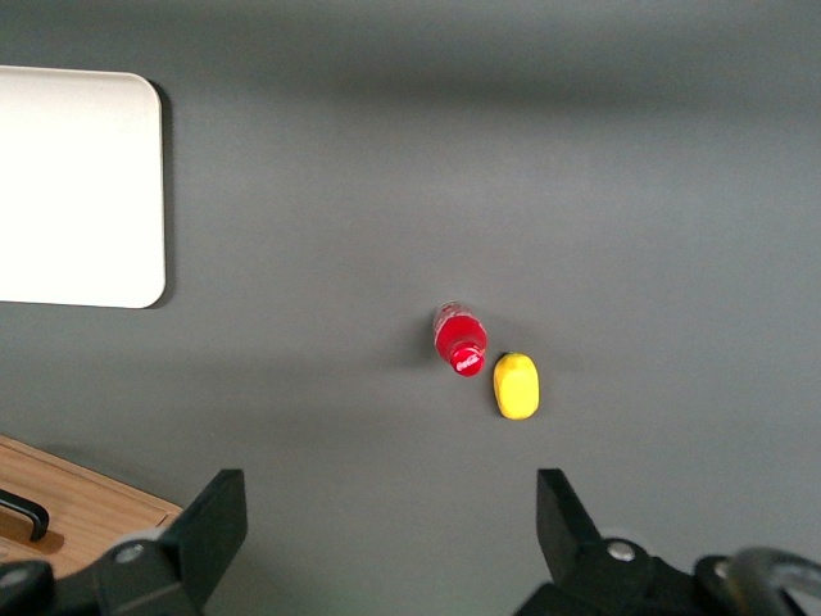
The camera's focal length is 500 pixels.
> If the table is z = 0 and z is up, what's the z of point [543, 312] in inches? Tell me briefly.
Its height is 0.0 inches.
